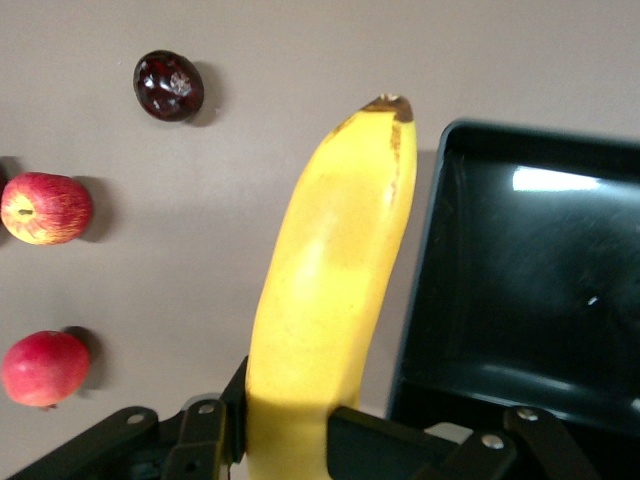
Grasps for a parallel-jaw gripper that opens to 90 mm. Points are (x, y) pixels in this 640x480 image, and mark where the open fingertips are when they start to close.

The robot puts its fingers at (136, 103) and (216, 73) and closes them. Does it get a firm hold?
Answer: Yes

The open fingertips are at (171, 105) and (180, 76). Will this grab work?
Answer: No

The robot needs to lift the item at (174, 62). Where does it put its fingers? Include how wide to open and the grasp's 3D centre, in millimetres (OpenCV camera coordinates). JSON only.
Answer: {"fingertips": [[162, 132], [189, 47]], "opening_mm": 81, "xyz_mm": [-138, -144, 361]}

